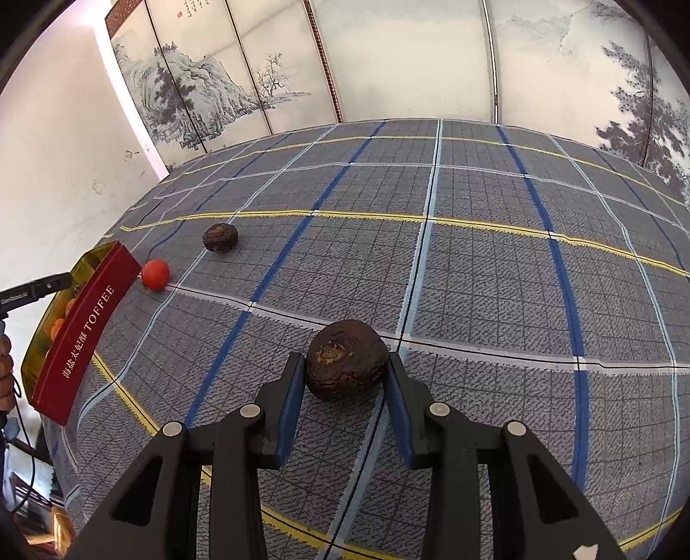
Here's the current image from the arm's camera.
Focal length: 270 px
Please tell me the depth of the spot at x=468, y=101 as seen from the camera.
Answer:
549 millimetres, roughly.
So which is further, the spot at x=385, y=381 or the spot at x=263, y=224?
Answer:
The spot at x=263, y=224 is the farther one.
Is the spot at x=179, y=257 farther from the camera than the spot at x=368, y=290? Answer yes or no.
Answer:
yes
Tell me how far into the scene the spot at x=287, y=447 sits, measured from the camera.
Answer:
Roughly 69 millimetres from the viewpoint.
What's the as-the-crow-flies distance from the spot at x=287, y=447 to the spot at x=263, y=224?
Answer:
The distance is about 221 millimetres.
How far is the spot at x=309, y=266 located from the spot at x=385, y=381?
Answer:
Best guess: 112 millimetres.
